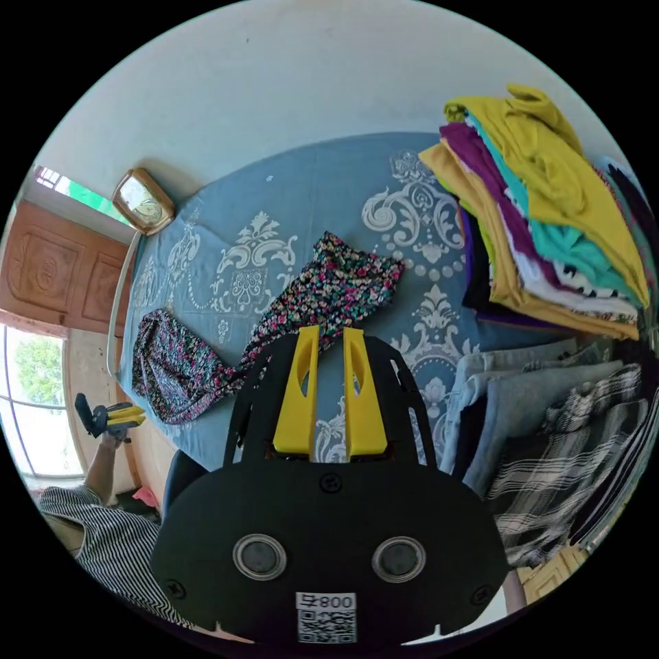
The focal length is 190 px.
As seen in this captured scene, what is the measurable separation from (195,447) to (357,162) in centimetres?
68.8

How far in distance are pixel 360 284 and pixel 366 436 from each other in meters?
0.203

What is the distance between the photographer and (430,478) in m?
0.043

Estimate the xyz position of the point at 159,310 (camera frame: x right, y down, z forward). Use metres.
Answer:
(-0.479, -0.070, 0.419)

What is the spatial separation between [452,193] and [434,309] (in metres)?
0.157

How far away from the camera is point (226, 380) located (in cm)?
29.6

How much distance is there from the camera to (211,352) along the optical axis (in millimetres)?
325

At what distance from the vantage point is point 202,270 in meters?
0.383

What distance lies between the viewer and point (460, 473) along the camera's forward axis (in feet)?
0.428

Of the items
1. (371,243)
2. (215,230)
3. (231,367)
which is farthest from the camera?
(215,230)

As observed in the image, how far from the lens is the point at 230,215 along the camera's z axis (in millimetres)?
375

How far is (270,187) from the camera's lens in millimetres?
344

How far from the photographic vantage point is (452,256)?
0.710 feet

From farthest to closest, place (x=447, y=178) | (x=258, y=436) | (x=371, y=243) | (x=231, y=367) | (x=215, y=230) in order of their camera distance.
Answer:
(x=215, y=230) > (x=231, y=367) > (x=371, y=243) > (x=447, y=178) > (x=258, y=436)

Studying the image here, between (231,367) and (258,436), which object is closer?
(258,436)

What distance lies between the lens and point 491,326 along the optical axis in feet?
0.623

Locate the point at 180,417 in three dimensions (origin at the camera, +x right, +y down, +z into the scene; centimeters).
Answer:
(-34.0, 19.0, 34.2)

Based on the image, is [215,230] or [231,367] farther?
[215,230]

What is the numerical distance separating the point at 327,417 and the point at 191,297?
40.9cm

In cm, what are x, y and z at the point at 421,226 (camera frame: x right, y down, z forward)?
(13.6, -15.9, 23.6)

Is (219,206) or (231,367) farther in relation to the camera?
(219,206)

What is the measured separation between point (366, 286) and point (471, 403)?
0.178 metres
